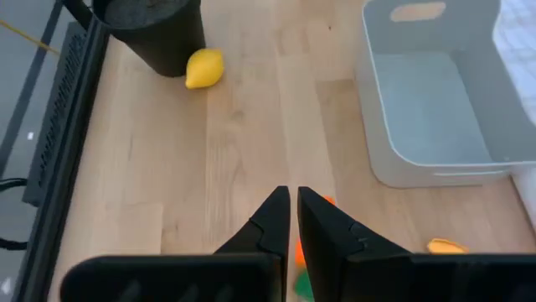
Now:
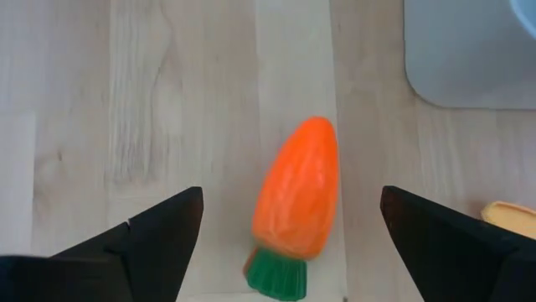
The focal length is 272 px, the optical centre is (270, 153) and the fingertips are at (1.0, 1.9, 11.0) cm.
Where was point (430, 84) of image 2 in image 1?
[385, 175]
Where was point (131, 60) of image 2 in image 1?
[218, 171]
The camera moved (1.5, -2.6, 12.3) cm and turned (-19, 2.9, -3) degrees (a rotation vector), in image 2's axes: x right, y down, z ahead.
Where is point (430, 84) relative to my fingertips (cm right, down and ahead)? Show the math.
In image 1: (385, 175)
Lens distortion: small
With the camera's turn undone = (385, 175) rotated by (19, -2.9, 3) degrees = (373, 90)
Parallax in x = 373 - 430 = -57 px
Pixels from centre = 373 - 270 = 103 px
Depth = (focal length * move right - pixels from centre * move ahead) / parallax = (272 * 1.5 - 103 * 12.3) / (-57) = (408 - 1266.9) / (-57) = -858.9 / (-57) = 15.1 cm
Right of the camera = (x - centre x) * depth / focal length = (430 - 270) * 15.1 / 272 = 8.9 cm
Down from the camera = (y - centre y) * depth / focal length = (84 - 153) * 15.1 / 272 = -3.8 cm
Offset = (right, down, depth) - fingertips = (8.9, -3.8, 15.1) - (1.0, 1.9, 11.0) = (7.9, -5.7, 4.1) cm
If I closed now, would that point be between the fingertips? no
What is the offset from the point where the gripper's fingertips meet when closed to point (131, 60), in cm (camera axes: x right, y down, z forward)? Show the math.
In image 1: (218, 171)
Lens distortion: small
With the camera's turn undone = (218, 171) rotated by (19, -2.9, 3) degrees = (203, 75)
Parallax in x = 203 - 131 = 72 px
Pixels from centre = 203 - 270 = -67 px
Depth = (focal length * move right - pixels from centre * move ahead) / parallax = (272 * 1.5 - (-67) * 12.3) / 72 = (408 - (-824.1)) / 72 = 1232.1 / 72 = 17.1 cm
Right of the camera = (x - centre x) * depth / focal length = (131 - 270) * 17.1 / 272 = -8.7 cm
Down from the camera = (y - centre y) * depth / focal length = (60 - 153) * 17.1 / 272 = -5.8 cm
Offset = (right, down, depth) - fingertips = (-8.7, -5.8, 17.1) - (1.0, 1.9, 11.0) = (-9.7, -7.7, 6.1) cm
If I closed now, would that point be between the fingertips? no
